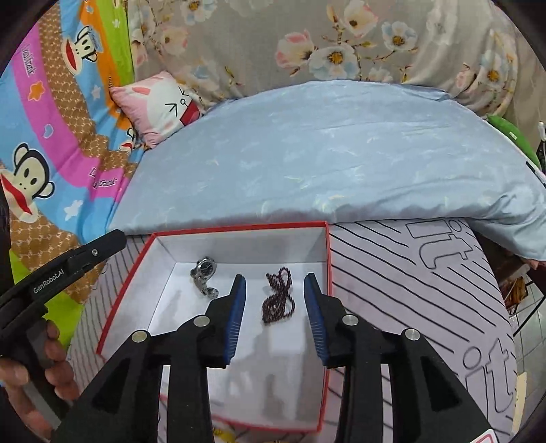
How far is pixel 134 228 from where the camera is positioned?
0.341 m

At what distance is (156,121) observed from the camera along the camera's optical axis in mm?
667

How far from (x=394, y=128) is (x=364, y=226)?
32.0 centimetres

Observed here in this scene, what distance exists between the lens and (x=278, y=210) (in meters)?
0.275

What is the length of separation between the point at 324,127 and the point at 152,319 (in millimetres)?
507

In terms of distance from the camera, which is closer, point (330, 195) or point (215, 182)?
point (330, 195)

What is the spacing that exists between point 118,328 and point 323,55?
1.058m

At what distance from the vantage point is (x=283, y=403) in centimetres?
14.1

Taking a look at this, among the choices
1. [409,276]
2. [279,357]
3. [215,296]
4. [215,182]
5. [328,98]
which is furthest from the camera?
[328,98]

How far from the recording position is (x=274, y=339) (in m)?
0.190

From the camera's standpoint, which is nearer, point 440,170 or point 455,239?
point 455,239

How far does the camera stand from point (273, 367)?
16.9 centimetres

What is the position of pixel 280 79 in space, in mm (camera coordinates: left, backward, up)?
(-28, -779, 677)

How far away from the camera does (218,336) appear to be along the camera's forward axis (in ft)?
0.239

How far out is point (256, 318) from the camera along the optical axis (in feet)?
0.690

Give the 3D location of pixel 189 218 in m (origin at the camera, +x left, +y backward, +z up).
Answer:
(0.129, -0.306, 0.016)

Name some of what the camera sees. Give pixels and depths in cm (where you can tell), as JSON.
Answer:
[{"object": "shallow rectangular cardboard box", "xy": [325, 259]}, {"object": "pale blue quilt", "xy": [324, 153], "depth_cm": 35.8}, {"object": "wristwatch", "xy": [204, 276], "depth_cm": 25.5}, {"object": "dark maroon beaded bracelet", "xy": [278, 299]}]

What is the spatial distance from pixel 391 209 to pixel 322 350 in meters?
0.230
